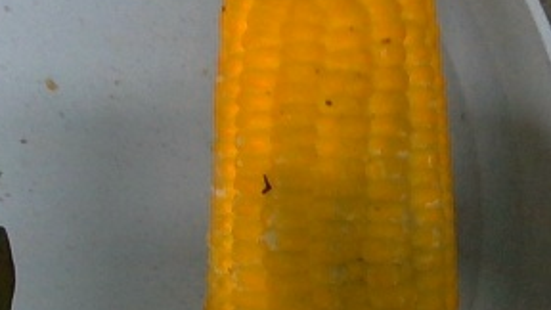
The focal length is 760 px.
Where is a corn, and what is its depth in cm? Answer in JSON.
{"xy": [331, 272], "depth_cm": 12.8}
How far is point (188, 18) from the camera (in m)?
0.179
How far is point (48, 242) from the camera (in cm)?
17.2
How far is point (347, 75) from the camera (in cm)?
13.3
